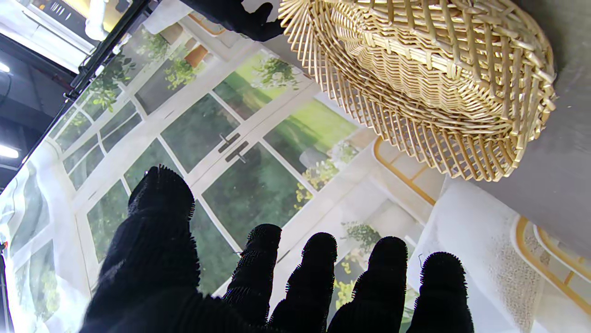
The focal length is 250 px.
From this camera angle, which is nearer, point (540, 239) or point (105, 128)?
point (540, 239)

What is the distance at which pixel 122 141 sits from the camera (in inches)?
34.00

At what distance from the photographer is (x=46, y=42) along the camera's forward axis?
2.514 m

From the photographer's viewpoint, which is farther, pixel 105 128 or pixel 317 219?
pixel 105 128

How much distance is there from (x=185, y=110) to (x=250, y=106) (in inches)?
9.30

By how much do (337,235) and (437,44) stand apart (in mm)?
410

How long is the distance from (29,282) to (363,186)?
42.44 inches

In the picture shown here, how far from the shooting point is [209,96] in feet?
2.605

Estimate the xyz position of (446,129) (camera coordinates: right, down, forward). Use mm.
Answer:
(196, -59, 312)

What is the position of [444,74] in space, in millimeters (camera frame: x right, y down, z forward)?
(167, -109, 269)

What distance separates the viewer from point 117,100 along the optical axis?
95.6 cm

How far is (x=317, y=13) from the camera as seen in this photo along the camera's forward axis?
314 millimetres

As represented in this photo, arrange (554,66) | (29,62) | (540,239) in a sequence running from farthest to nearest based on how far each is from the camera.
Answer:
(29,62), (540,239), (554,66)

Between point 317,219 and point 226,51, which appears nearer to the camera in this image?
point 317,219

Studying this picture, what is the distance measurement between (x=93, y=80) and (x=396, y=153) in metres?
1.248

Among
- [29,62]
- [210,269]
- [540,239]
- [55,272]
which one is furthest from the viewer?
[29,62]

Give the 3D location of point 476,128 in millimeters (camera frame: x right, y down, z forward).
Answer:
(210, -54, 281)

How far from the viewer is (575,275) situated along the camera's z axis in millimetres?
369

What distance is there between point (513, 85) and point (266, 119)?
57.0 centimetres

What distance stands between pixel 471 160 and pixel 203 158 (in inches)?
24.34

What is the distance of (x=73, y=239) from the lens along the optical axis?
786 mm

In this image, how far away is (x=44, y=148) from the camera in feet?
3.385

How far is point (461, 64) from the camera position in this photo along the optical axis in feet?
0.514
